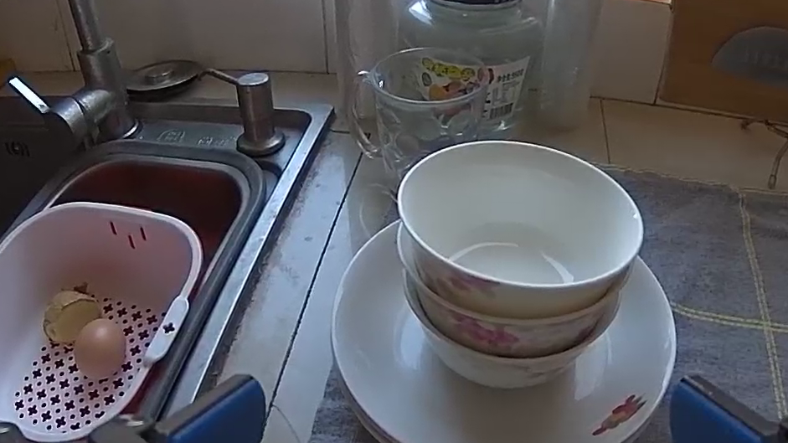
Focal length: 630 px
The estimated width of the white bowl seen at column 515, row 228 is 10.9 centimeters.
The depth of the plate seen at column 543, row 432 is 29.2 centimeters.
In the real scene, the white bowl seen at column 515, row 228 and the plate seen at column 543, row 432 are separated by 10.5 centimeters, point to point.
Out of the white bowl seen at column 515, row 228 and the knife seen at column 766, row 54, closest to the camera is the white bowl.
